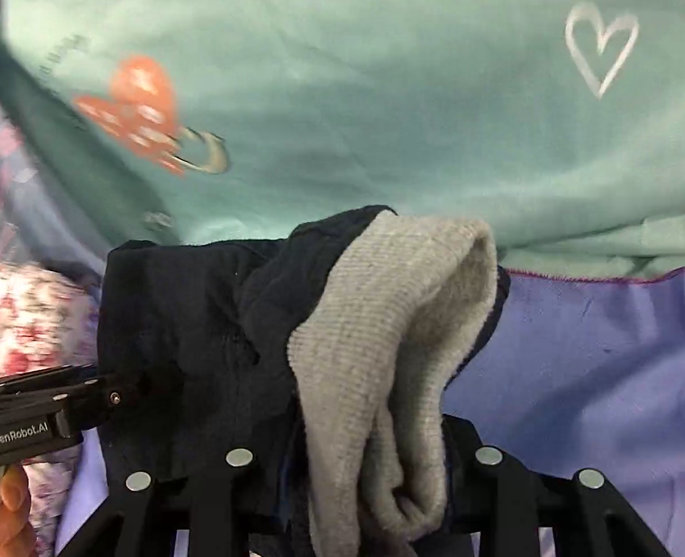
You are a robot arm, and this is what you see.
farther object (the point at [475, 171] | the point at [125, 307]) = the point at [475, 171]
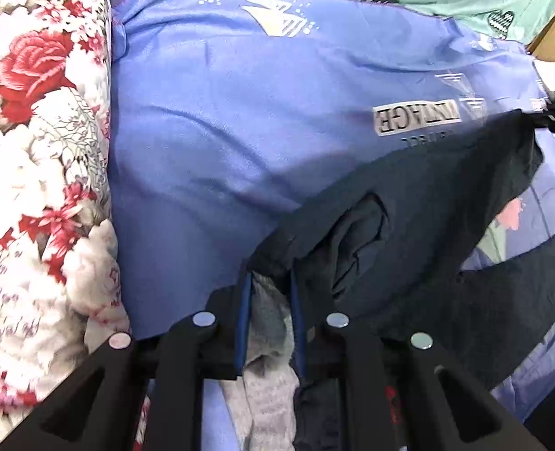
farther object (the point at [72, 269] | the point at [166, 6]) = the point at [166, 6]
